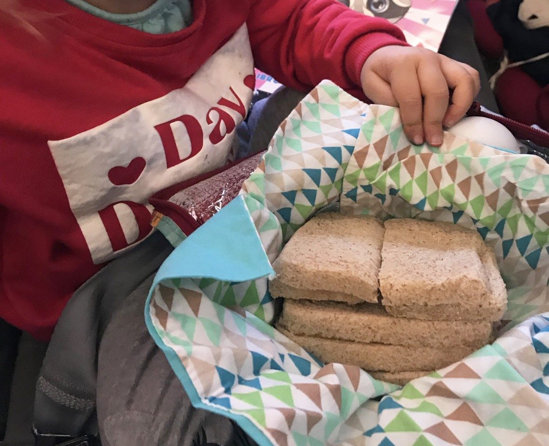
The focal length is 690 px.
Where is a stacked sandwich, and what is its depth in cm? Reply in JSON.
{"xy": [408, 302], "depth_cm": 34.5}
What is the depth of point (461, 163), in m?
0.38
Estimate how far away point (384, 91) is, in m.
0.43
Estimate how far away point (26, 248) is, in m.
0.42
